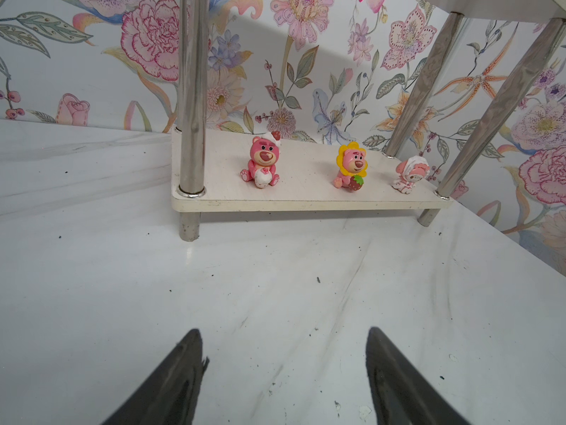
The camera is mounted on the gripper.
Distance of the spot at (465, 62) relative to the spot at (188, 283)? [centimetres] Roughly 90.4 cm in a straight line.
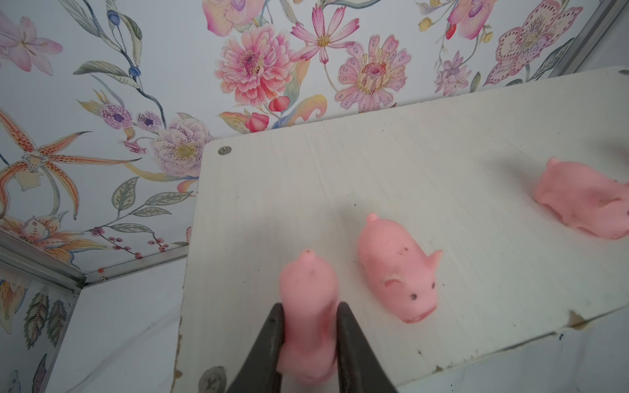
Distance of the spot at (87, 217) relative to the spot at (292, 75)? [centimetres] Roughly 46.5 cm in a straight line.
